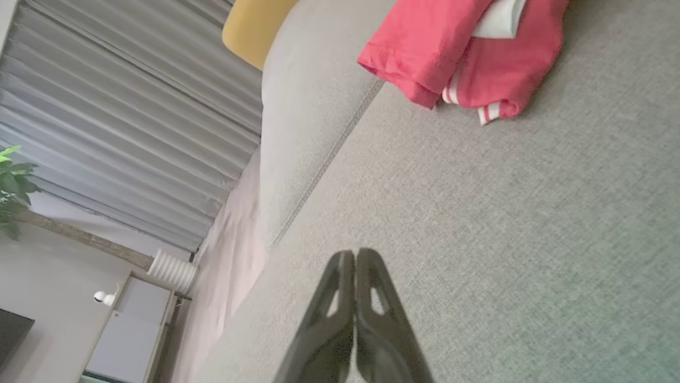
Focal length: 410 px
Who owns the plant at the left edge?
Can't tell from the photo.

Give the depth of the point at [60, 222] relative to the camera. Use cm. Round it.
338

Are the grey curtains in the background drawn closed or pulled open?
Drawn closed

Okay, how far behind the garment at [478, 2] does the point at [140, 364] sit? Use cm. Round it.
224

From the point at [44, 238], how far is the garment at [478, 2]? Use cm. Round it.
397

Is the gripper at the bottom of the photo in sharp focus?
No, the gripper looks blurry.

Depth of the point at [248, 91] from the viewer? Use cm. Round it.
377

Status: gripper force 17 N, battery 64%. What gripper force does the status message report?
The reported gripper force is 17 N.

